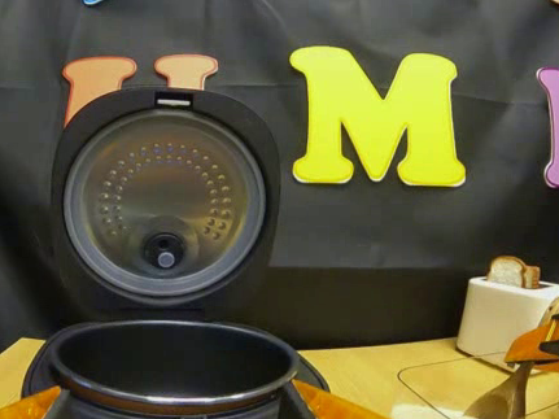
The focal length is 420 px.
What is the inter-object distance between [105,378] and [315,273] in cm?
44.4

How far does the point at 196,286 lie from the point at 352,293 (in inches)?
15.94

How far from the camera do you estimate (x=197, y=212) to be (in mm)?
380

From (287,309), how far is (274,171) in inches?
16.08

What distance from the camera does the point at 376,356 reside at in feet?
2.252

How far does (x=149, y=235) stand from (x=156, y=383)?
0.537 ft

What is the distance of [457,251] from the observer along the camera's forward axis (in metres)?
0.719

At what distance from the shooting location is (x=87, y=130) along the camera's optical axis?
313 millimetres

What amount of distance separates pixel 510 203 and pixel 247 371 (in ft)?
2.073

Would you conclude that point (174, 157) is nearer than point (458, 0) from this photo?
Yes

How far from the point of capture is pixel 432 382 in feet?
1.812

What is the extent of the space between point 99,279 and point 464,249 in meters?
0.638

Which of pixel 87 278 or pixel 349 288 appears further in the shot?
pixel 349 288

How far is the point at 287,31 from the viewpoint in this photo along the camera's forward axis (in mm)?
720

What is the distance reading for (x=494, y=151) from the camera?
27.96 inches

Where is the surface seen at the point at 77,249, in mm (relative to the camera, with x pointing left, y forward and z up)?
(181, 337, -41)

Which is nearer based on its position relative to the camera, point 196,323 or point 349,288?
point 196,323

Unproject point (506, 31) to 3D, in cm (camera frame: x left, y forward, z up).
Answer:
(-52.2, 71.9, 42.6)

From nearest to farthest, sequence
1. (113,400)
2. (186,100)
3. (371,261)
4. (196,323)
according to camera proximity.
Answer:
(113,400)
(186,100)
(196,323)
(371,261)

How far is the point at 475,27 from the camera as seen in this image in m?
0.722

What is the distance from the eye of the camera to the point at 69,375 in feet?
0.674

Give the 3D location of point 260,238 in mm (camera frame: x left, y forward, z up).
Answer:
(18, 399, -31)

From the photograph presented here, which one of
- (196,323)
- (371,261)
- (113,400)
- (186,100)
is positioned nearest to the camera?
(113,400)
